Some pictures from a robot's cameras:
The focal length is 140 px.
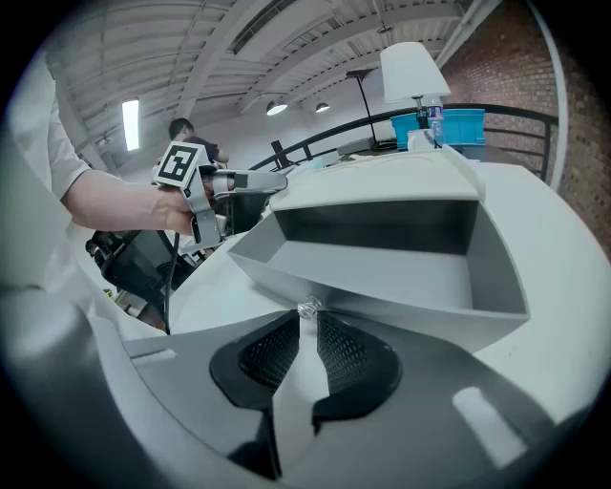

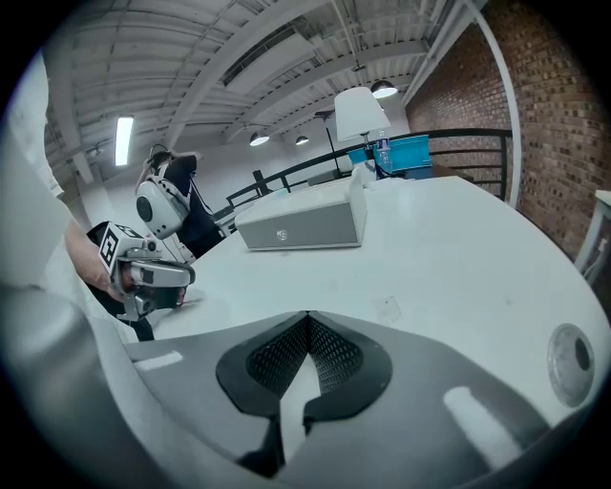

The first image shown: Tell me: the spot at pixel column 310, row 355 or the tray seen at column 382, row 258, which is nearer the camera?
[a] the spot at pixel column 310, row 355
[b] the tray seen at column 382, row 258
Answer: [a]
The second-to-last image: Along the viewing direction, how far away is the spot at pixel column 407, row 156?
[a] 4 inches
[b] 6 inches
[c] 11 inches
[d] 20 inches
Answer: [b]
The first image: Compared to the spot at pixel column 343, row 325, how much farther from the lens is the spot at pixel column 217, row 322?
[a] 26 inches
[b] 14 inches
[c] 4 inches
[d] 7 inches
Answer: [c]
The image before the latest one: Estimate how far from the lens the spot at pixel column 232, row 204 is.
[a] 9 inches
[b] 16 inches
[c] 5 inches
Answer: [a]
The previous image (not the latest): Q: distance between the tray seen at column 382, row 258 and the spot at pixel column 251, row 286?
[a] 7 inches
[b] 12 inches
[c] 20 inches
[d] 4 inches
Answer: [a]
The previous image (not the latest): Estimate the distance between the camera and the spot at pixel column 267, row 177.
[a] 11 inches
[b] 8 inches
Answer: [b]
